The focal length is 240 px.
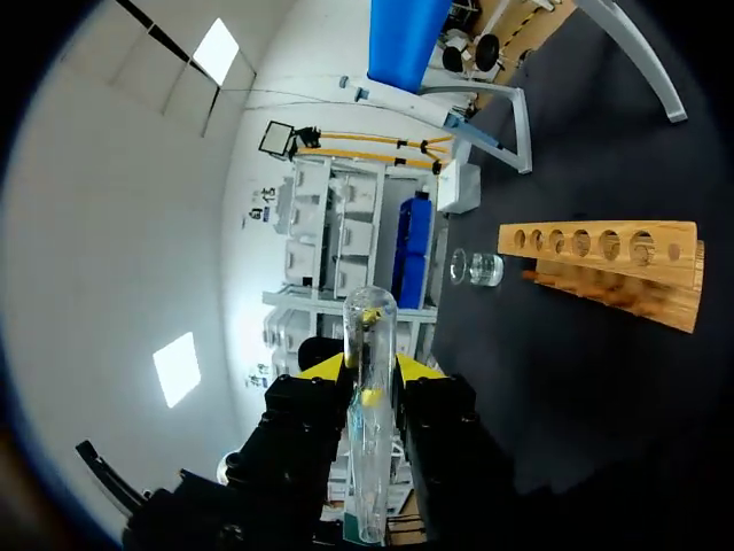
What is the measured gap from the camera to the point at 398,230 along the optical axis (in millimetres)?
2293

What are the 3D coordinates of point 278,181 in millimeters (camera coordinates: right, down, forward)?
(-970, -892, 2263)

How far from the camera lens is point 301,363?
1.083 feet

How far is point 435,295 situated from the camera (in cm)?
214.4

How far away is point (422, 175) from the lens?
6.919 feet

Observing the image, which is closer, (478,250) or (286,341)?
(478,250)

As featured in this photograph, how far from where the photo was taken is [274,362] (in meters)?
1.981

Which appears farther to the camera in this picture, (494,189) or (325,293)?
(325,293)

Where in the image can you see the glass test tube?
[368,320]

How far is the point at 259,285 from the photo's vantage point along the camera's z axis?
7.864 feet

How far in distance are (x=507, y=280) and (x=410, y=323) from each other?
174.8 cm

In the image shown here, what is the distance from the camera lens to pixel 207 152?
5.759ft

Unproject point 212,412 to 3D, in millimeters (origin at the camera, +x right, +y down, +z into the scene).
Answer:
(-1955, 1773, 2094)

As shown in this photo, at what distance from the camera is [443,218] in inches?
86.50

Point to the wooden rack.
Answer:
(608, 262)

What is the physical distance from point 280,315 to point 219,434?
212.8 centimetres

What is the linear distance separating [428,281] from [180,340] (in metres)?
2.440

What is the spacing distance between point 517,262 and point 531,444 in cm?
28.6

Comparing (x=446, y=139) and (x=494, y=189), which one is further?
(x=446, y=139)
